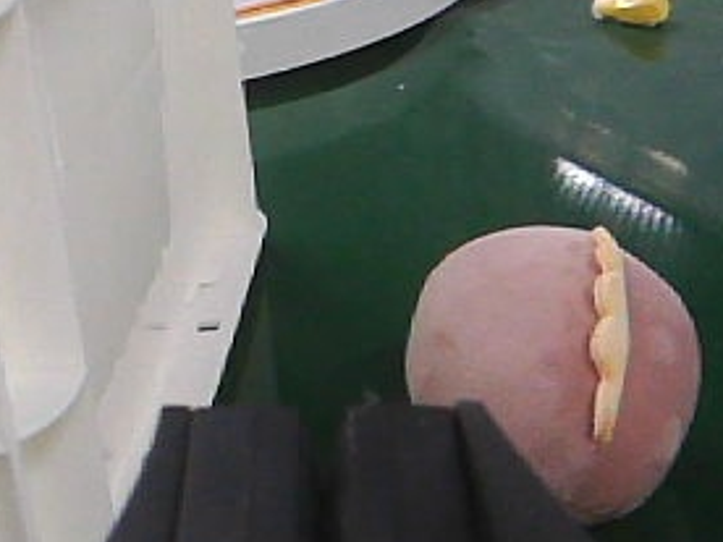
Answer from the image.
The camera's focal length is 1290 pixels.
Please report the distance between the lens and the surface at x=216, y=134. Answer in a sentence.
It's 0.486 m away.
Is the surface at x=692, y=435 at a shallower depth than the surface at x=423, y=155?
yes
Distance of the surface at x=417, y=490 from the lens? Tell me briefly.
About 0.100 m.
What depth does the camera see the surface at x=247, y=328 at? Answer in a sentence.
It's roughly 0.476 m from the lens.
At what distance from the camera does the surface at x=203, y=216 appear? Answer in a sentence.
Its depth is about 0.493 m.
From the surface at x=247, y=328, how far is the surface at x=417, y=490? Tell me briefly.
Roughly 0.379 m.
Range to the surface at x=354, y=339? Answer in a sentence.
The camera is 0.467 m from the surface at x=354, y=339.
